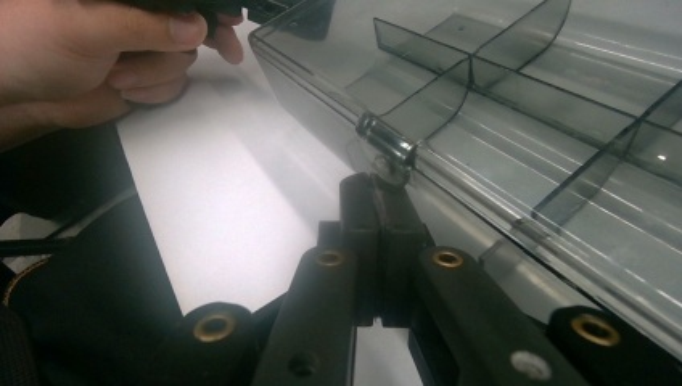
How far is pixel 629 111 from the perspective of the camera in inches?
5.03

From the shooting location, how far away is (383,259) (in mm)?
77

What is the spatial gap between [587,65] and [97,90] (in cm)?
26.1

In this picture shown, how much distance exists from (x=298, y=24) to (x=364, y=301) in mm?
126

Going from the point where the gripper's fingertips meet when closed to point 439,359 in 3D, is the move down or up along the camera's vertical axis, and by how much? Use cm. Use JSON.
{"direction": "down", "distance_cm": 2.2}

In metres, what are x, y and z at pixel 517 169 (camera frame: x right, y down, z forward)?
(0.064, -0.008, 0.126)

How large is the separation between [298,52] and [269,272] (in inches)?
3.93

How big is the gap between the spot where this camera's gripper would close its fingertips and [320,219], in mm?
31

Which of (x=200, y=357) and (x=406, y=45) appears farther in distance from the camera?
(x=406, y=45)

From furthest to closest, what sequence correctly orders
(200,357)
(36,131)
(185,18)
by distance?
(36,131) → (185,18) → (200,357)

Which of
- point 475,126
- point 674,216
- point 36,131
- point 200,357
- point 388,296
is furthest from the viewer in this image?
point 36,131

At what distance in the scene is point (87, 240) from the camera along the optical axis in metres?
0.27

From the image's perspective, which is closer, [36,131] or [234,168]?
[234,168]

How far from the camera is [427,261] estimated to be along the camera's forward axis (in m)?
0.07

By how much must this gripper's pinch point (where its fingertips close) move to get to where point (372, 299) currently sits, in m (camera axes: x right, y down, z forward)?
(-0.001, 0.018, -0.032)

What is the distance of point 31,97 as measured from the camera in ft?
0.65

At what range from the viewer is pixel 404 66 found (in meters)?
0.18

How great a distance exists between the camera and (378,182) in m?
0.10

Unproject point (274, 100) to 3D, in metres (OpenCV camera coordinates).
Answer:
(-0.037, -0.052, 0.197)

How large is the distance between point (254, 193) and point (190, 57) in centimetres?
11.6

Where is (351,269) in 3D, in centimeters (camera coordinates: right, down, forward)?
(0.2, 1.5, 6.8)

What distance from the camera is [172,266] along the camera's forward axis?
0.15m

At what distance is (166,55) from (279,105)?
7.8 centimetres

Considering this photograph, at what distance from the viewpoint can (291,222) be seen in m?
0.14

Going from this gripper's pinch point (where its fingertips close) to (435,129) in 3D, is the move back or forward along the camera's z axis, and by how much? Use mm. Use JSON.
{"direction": "forward", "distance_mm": 36}

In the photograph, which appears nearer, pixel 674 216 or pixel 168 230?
pixel 674 216

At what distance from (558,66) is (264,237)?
0.478ft
